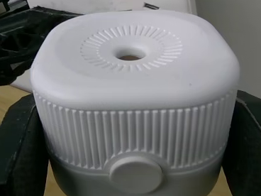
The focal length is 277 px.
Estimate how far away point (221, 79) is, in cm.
6.4
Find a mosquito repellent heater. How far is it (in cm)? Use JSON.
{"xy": [135, 99], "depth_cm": 6.1}
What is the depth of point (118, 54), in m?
0.085
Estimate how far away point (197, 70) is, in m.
0.067
